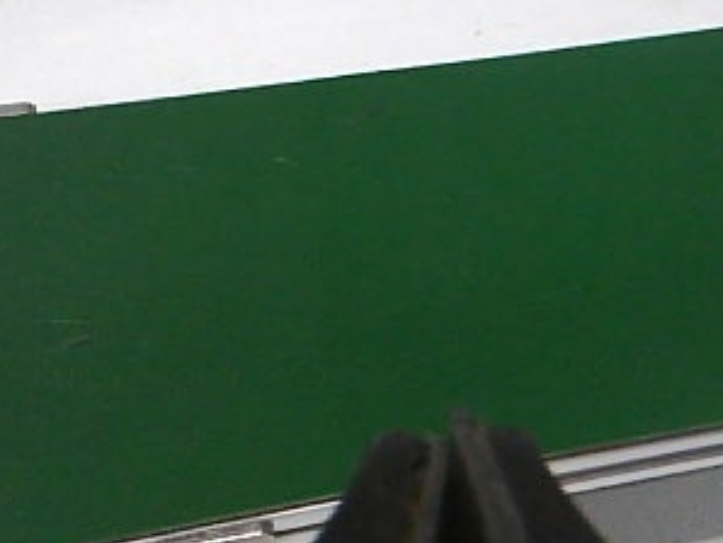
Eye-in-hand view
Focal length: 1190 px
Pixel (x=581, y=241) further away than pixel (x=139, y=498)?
yes
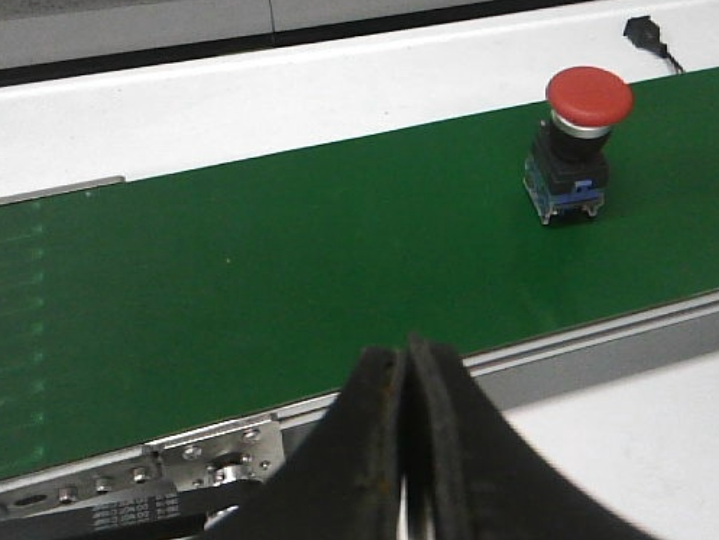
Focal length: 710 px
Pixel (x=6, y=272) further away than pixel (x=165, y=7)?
no
